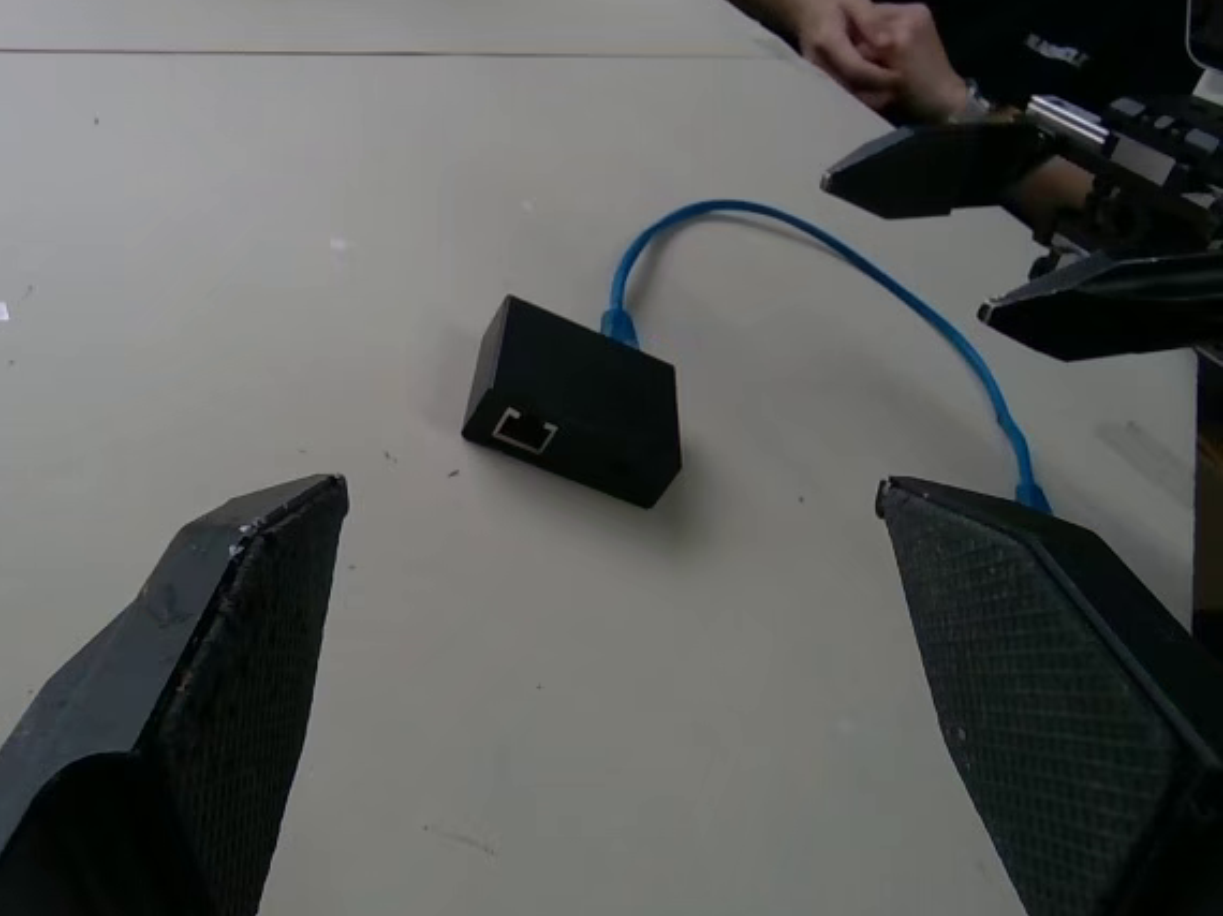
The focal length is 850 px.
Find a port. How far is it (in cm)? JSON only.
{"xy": [524, 432], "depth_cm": 21.4}
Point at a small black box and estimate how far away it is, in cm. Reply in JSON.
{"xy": [567, 400], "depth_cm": 21.5}
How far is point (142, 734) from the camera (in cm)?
5.8
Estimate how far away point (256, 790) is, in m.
0.07
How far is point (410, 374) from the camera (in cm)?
22.2
